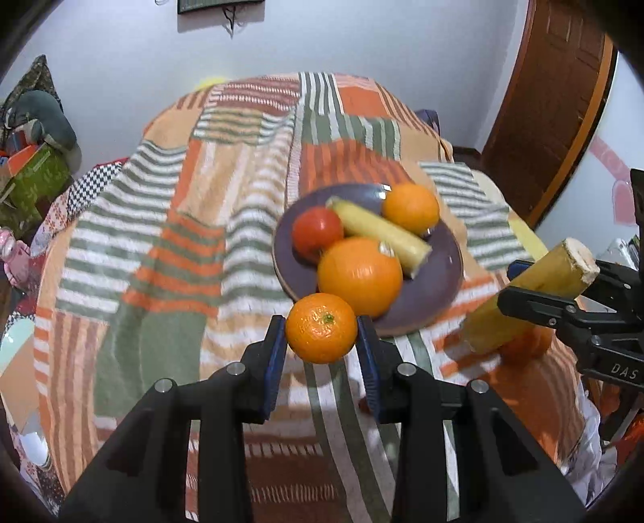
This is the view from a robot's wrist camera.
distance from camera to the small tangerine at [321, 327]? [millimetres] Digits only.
101

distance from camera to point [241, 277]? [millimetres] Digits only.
203

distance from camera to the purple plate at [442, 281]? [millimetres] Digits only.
220

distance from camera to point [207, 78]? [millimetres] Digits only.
866

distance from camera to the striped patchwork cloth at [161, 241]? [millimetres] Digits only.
204

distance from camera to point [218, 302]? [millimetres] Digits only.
205

